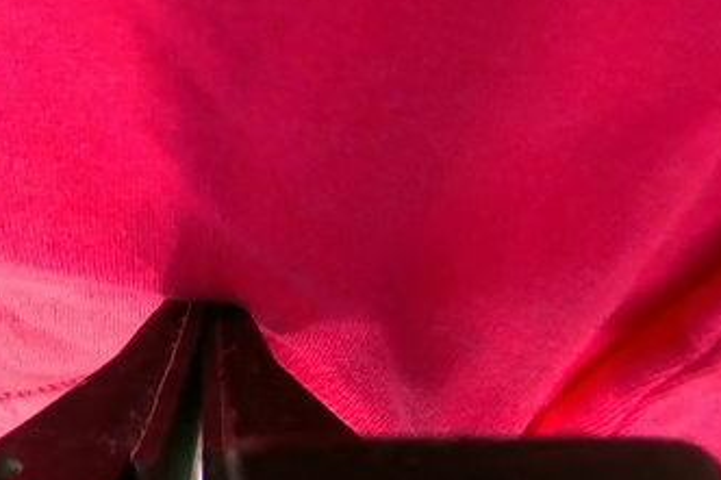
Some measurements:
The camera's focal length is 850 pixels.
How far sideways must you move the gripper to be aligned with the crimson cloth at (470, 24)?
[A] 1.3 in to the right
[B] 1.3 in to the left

[A] 1.3 in to the right

